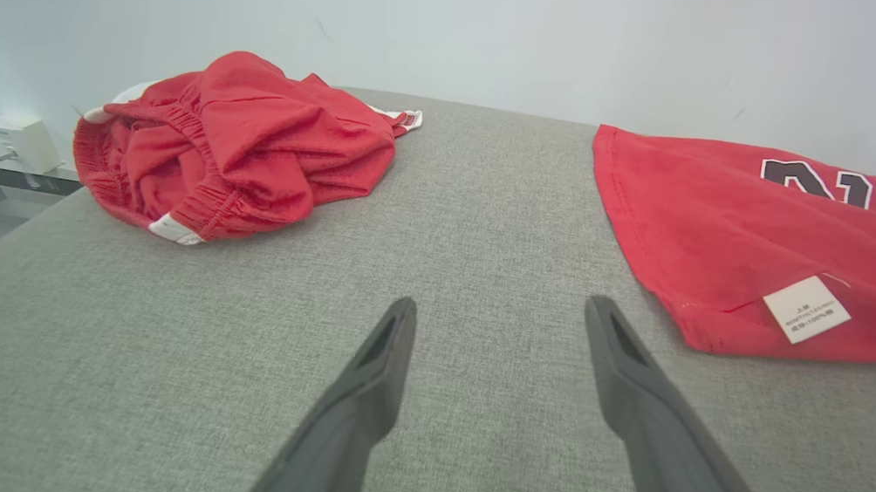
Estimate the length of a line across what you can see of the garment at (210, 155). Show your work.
Real size ~ 17.4 cm
Edge pixels: (94, 196), (362, 103)
Size in pixels = sqrt((362 - 94)**2 + (196 - 103)**2) = 284 px
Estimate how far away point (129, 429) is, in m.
0.158
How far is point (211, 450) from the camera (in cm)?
15.6
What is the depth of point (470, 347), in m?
0.192
